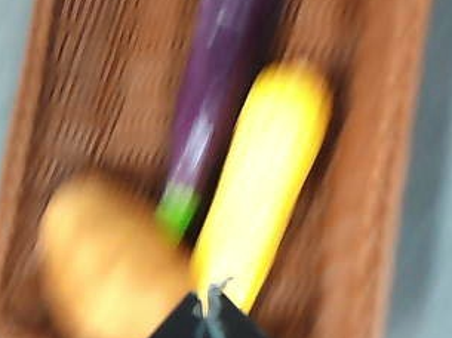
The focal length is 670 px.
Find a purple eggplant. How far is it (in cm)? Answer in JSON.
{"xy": [226, 46], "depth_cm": 32.4}
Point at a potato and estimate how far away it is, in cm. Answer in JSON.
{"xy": [105, 277], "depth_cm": 29.2}
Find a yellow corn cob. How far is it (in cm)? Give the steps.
Position in the image: (270, 172)
Endpoints: (222, 166), (298, 197)
Span in pixels = sqrt((298 - 222)^2 + (197 - 166)^2) = 82 px
True span: about 3.9 cm
Distance from the camera = focal length * true span / span in pixels = 670 * 3.9 / 82 = 31.9 cm
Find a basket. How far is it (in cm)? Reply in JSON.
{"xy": [100, 18], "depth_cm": 36.1}
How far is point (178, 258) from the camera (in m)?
0.307
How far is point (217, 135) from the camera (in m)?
0.330
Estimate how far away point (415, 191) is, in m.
0.344
